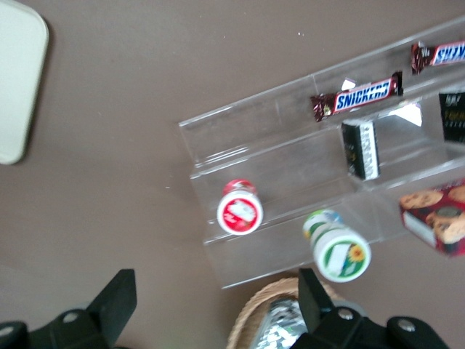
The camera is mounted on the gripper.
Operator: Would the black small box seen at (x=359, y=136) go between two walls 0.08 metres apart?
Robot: Yes.
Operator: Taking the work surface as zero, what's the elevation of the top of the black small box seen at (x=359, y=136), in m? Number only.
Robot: 0.143
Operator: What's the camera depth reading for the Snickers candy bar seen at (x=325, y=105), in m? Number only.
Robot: 0.440
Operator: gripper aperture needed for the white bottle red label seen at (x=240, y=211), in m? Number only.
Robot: 0.052
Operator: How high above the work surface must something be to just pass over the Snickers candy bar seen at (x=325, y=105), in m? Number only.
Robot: 0.052
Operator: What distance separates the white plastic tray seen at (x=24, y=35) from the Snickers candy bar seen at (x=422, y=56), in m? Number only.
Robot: 0.632
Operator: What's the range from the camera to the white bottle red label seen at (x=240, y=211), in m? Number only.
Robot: 0.344
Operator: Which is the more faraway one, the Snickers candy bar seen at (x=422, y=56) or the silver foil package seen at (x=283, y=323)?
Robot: silver foil package
